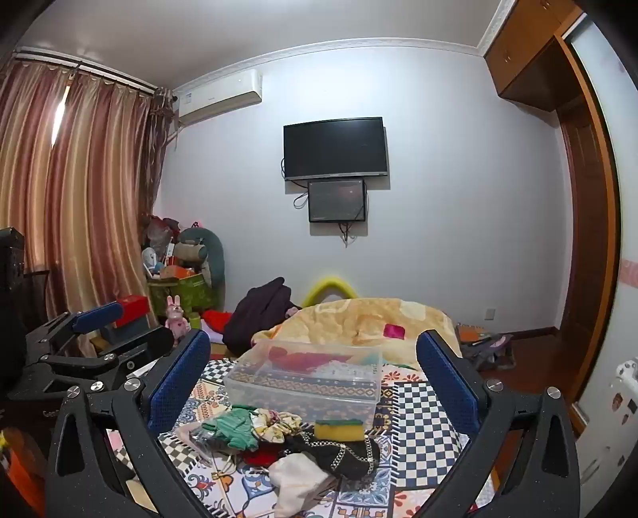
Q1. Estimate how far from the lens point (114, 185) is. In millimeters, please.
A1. Approximately 1426 mm.

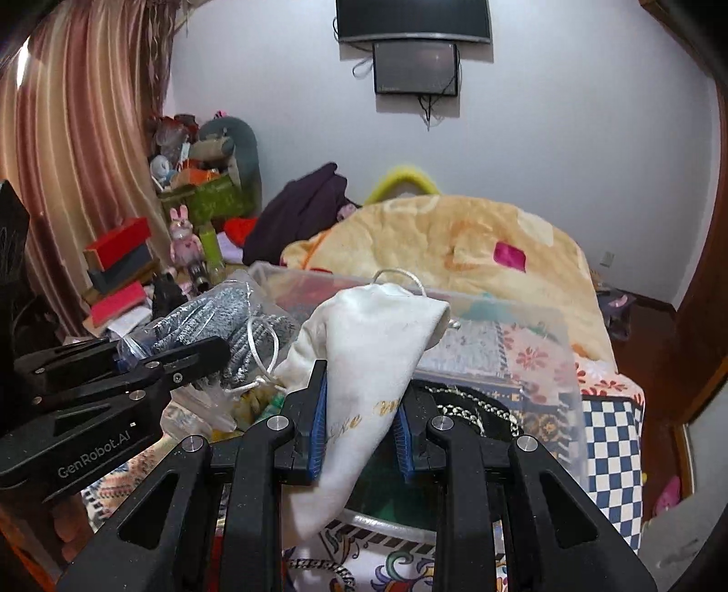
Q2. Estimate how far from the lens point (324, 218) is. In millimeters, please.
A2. Approximately 795 mm.

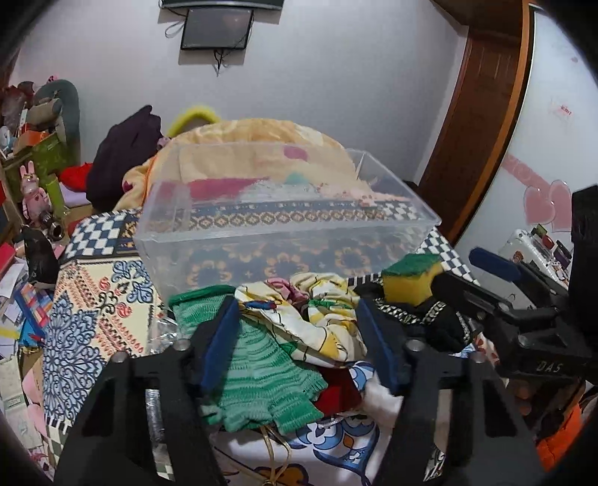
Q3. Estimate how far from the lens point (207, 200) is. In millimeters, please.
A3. Approximately 270 mm.

